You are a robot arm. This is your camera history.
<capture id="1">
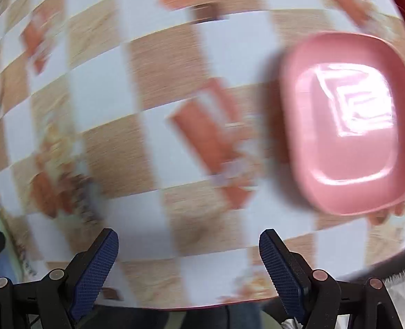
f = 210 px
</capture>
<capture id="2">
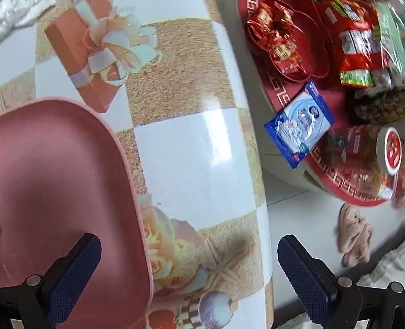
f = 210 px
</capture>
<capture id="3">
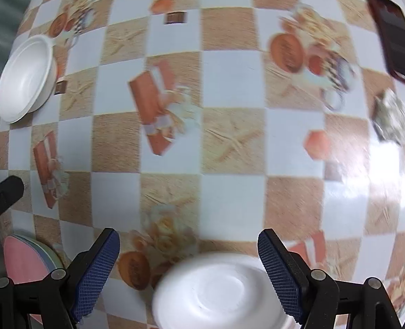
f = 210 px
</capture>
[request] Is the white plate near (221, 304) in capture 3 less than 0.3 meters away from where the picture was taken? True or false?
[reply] True.
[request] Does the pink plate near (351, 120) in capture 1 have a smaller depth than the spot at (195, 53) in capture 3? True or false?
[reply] True.
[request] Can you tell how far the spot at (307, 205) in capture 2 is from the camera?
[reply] 0.167 meters.
